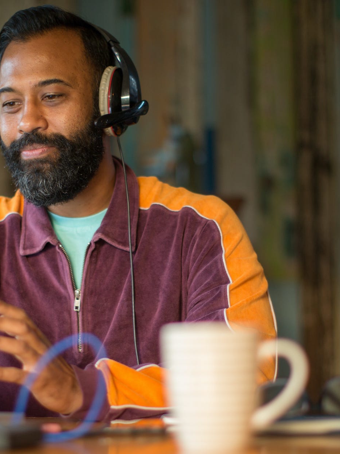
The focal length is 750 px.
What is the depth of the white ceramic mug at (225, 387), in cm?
64.3
